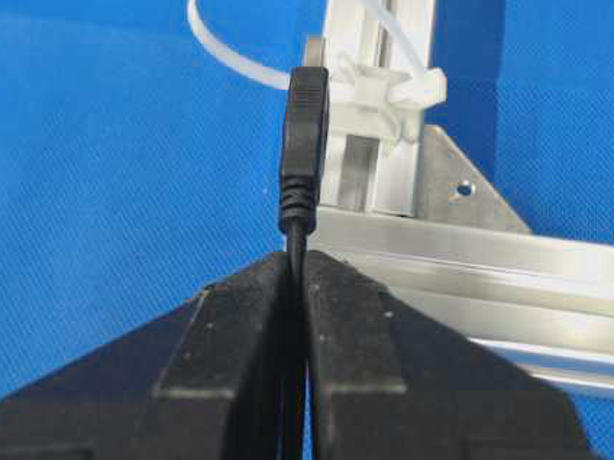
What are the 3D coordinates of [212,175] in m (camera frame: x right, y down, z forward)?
(-0.027, -0.015, 0.266)

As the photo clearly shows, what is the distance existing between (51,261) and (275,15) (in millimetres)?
103

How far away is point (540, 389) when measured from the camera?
0.273 ft

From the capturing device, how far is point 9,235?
25.7 cm

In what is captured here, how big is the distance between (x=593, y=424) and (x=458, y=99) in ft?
0.333

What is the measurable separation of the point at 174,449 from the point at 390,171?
0.545 ft

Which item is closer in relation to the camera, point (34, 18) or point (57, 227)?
point (57, 227)

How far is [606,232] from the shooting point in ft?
0.854

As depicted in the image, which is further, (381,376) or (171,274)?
(171,274)

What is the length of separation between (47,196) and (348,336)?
0.180 metres

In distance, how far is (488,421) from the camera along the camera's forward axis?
0.257 feet

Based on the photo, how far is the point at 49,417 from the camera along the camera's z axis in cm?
7.8

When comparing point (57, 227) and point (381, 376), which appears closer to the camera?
point (381, 376)

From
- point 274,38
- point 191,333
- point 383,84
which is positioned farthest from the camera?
point 274,38

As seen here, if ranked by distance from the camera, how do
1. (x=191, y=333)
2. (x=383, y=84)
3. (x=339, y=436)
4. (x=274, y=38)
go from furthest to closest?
1. (x=274, y=38)
2. (x=383, y=84)
3. (x=191, y=333)
4. (x=339, y=436)

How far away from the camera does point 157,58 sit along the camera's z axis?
0.283 m

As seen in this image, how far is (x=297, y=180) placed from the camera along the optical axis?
0.162m

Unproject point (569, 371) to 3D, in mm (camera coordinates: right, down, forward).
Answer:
(64, 34, 228)

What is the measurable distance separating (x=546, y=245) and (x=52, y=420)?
0.170 meters

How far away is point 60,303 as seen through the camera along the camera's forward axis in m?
0.248

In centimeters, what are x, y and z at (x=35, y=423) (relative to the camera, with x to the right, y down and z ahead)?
(-2.2, 1.6, 7.7)

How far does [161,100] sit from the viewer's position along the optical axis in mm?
277
